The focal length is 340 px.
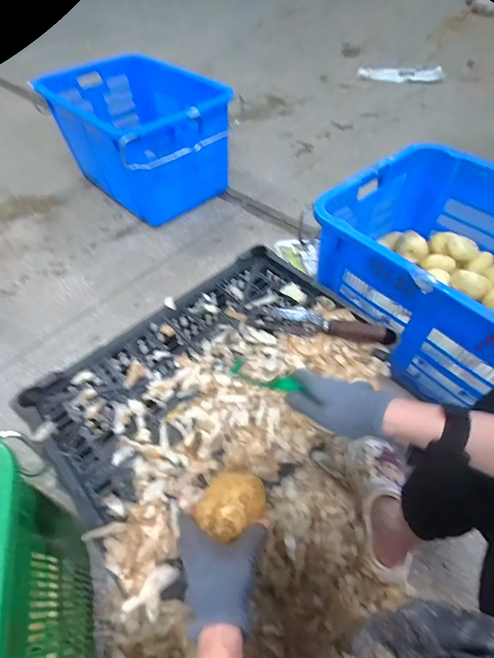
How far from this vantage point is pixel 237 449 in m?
0.497

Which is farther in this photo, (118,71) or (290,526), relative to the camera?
(118,71)

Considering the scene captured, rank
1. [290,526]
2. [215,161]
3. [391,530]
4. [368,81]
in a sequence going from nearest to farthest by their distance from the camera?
[391,530], [290,526], [215,161], [368,81]

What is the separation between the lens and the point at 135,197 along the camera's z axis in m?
1.242

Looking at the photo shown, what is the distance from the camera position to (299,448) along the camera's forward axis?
49.7 centimetres

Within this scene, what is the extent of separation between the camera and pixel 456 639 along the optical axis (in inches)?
14.48

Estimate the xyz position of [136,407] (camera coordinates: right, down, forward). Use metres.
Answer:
(-0.177, 0.126, 0.550)

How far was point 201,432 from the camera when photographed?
0.515m

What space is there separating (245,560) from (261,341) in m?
0.346

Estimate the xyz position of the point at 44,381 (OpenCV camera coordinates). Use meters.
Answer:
(-0.334, 0.086, 0.569)

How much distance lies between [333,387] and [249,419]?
0.514ft

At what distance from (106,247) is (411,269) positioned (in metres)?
1.001

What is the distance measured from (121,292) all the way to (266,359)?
653mm

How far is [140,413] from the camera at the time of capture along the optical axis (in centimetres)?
54.4

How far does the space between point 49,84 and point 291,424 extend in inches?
58.76

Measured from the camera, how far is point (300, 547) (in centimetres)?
62.0

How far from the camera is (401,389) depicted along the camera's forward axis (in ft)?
2.785

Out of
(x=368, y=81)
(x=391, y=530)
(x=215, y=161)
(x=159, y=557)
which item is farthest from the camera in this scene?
(x=368, y=81)

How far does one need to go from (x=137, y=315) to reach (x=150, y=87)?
1.037m

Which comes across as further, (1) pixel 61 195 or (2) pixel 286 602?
(1) pixel 61 195

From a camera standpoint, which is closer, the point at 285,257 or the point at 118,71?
the point at 285,257

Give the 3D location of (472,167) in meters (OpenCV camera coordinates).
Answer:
(0.522, -0.373, 0.795)

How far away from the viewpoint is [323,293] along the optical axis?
0.674m
